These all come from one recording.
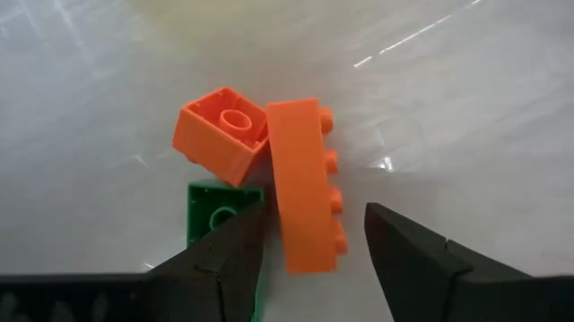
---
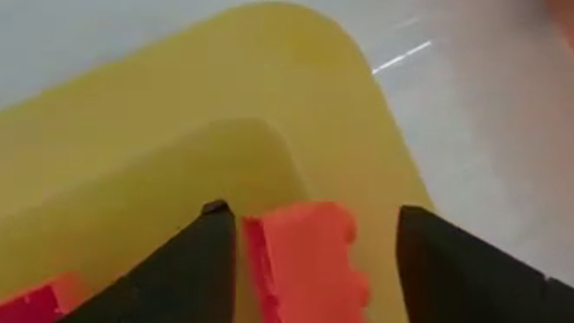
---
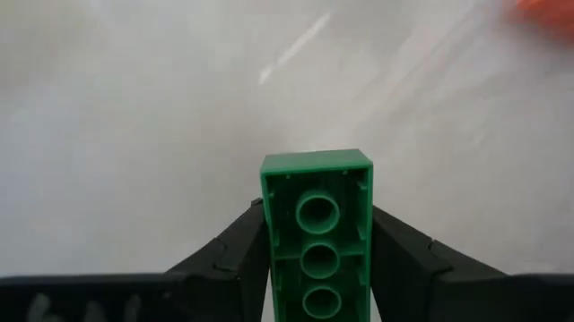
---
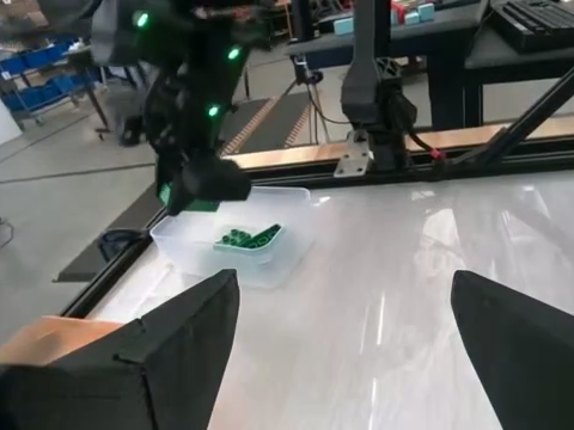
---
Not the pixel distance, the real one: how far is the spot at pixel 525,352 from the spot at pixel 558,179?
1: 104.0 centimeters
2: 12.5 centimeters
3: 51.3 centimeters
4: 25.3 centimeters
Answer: 3
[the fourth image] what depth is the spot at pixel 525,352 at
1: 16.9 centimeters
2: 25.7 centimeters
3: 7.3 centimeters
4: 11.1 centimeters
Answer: 3
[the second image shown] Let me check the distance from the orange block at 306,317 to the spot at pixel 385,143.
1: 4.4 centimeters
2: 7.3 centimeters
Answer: 2
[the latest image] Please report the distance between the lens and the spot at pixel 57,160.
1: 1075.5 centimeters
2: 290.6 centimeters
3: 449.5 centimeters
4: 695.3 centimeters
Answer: 3
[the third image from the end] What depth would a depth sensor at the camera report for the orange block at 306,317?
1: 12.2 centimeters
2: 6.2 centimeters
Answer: 1
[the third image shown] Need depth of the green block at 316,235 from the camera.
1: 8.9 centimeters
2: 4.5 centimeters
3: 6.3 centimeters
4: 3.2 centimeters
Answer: 1
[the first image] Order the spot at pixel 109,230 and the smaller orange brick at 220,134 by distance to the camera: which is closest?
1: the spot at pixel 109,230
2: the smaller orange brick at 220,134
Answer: 2
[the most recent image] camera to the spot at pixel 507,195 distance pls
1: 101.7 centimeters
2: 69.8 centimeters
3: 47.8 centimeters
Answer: 3
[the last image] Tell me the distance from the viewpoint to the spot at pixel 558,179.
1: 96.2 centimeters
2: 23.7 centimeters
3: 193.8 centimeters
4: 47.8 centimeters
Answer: 4
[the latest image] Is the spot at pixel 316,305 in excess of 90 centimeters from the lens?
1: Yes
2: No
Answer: 2
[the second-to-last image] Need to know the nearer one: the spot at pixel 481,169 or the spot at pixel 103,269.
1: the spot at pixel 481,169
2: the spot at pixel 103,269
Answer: 2
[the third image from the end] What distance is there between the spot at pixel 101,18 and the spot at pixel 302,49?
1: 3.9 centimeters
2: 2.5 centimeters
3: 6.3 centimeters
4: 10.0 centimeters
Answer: 3
